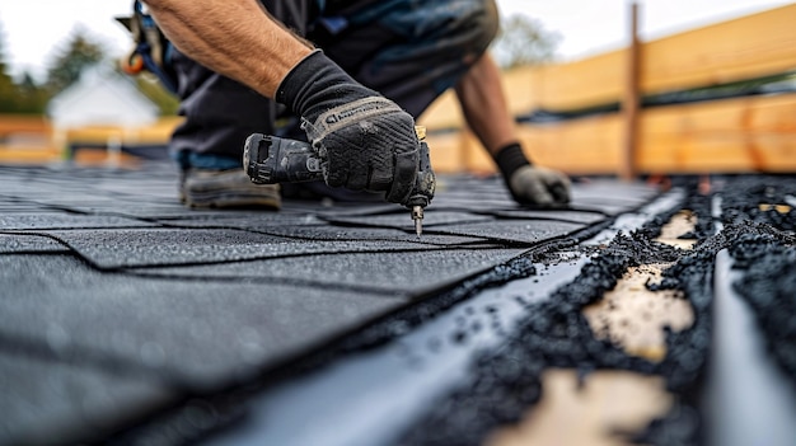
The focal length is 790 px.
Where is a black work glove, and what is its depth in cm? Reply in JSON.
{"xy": [352, 128], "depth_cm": 80.2}
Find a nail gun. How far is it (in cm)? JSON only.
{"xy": [309, 169], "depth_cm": 83.1}
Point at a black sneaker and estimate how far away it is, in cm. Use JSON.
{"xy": [226, 189], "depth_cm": 111.1}
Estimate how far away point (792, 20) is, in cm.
163.2
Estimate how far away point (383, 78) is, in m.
1.232
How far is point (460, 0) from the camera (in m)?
1.189
